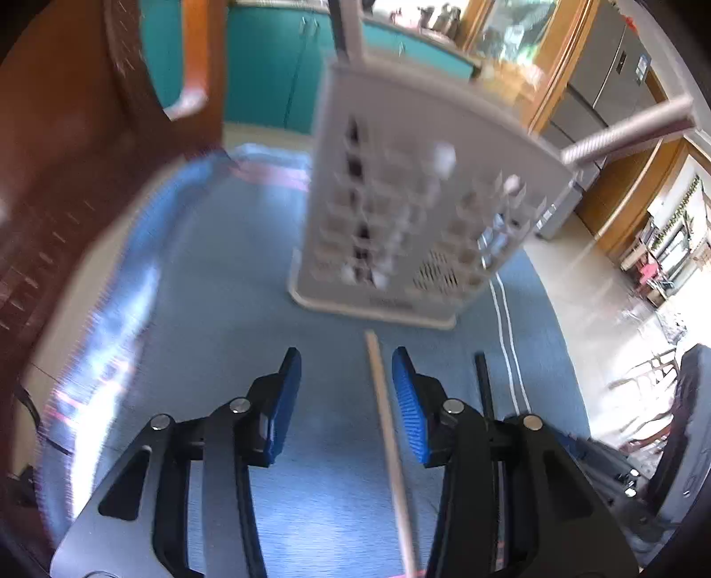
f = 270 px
Prompt: How much distance separates the camera from the spot at (260, 184), in millimetres?
Response: 243

Prompt: Give me the range from the camera to the spot at (481, 366). In millimetres, please.
Response: 190

Prompt: how far between the spot at (165, 135) and the spot at (159, 220)
In millimetres, please.
Response: 68

Prompt: Checking: how far is the spot at (260, 184) from the spot at (367, 370), in millimetres?
Response: 194

